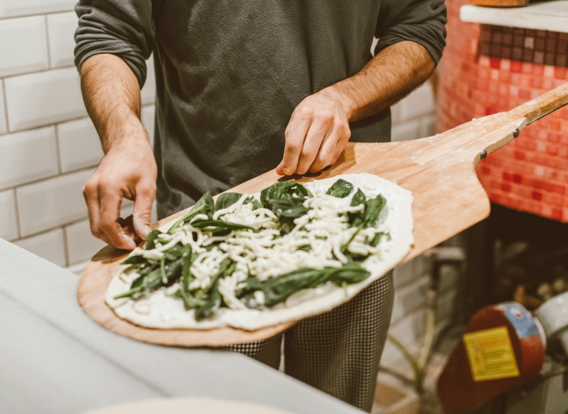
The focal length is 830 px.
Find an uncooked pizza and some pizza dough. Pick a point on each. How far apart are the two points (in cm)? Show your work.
Uncooked pizza: pixel (265, 256), depth ≈ 83.3 cm
Pizza dough: pixel (301, 300), depth ≈ 80.1 cm
Gap in the image plane ≈ 5.4 cm
Depth gap = 83.3 - 80.1 = 3.2 cm
Straight-line distance = sqrt(gap in the image plane^2 + depth gap^2) = sqrt(5.4^2 + 3.2^2) = 6.3 cm
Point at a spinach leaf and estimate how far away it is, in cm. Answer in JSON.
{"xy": [299, 282], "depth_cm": 79.5}
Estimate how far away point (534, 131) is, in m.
1.247
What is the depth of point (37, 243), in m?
1.206
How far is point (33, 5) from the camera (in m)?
1.120
